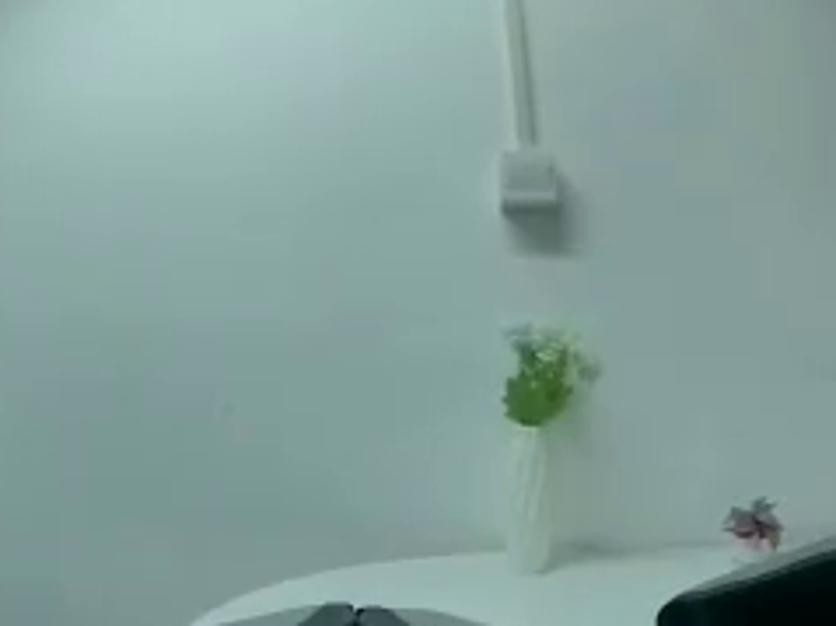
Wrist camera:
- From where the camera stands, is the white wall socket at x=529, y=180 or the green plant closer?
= green plant
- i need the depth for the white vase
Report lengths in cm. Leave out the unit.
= 68.3
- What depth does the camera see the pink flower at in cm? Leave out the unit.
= 61.7
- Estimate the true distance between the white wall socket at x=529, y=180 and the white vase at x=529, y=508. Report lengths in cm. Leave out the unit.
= 48.3
